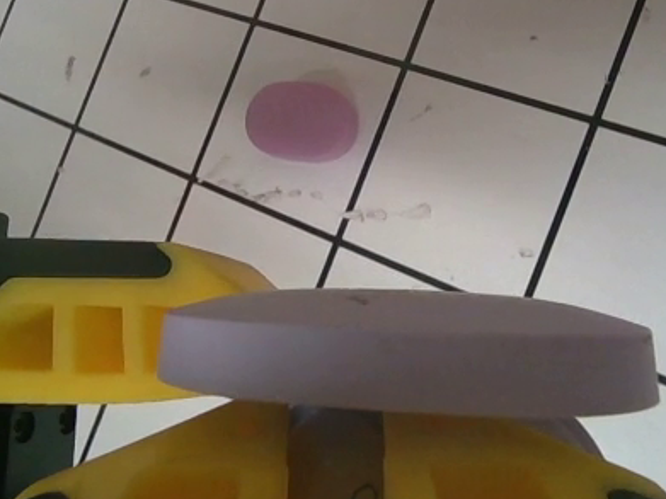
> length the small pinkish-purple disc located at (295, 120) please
approx. 6.0 centimetres
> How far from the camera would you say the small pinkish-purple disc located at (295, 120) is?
approx. 35.0 centimetres
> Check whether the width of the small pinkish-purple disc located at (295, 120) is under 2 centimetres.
no
